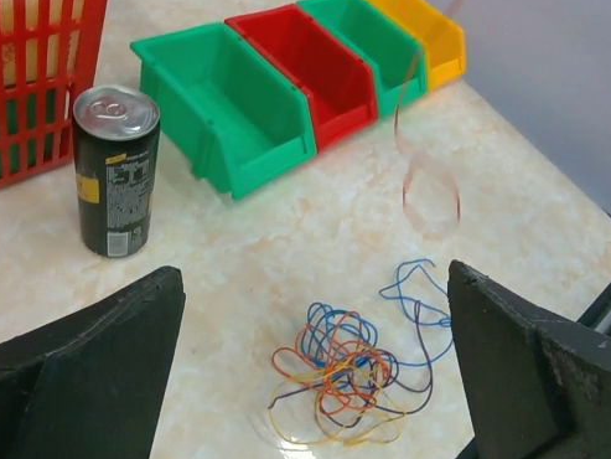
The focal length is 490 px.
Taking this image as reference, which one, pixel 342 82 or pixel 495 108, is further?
pixel 495 108

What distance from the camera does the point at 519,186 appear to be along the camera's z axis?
2.201ft

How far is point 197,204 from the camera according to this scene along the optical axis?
0.482m

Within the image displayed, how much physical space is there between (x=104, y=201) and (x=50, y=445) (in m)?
0.302

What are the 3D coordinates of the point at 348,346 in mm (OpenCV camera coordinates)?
(40, 107, 446)

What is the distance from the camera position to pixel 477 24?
0.807 m

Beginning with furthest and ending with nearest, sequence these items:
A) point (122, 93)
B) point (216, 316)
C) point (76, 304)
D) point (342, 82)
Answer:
1. point (342, 82)
2. point (216, 316)
3. point (76, 304)
4. point (122, 93)

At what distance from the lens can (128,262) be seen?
424mm

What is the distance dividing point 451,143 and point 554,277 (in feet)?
0.737

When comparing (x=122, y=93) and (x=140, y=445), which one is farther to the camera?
(x=122, y=93)

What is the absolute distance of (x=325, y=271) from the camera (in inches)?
19.14

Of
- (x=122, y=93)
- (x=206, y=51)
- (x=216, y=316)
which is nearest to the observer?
(x=122, y=93)

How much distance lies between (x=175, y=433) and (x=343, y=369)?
14.7cm

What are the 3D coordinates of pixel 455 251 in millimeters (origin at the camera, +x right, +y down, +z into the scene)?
(174, 25, 559)

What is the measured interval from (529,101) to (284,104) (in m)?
0.486

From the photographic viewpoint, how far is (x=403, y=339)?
18.49 inches

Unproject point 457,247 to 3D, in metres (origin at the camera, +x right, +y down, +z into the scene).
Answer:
(0.178, 0.021, 0.564)

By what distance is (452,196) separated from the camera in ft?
2.016

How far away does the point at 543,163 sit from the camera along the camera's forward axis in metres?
0.727

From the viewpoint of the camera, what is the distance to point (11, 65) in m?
0.328

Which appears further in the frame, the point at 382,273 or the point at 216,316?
the point at 382,273

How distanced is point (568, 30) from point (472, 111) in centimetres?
17.9

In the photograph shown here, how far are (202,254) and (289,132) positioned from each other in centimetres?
17.2
